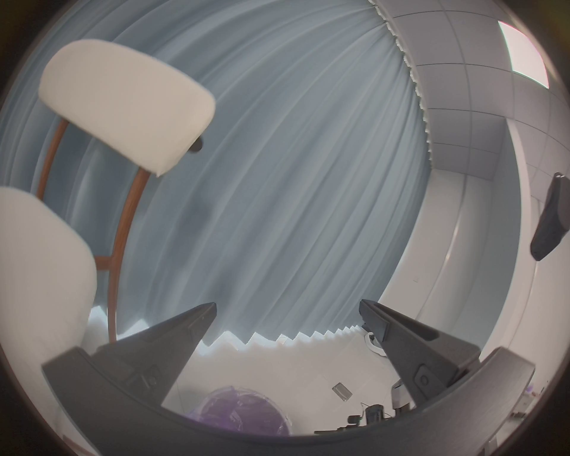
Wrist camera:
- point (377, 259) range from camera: 45.6 in
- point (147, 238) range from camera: 13.3 in
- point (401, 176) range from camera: 40.2 in
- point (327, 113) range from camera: 21.9 in
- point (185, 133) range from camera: 6.2 in
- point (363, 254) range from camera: 39.8 in
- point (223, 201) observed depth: 16.1 in
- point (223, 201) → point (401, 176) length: 51.7 in
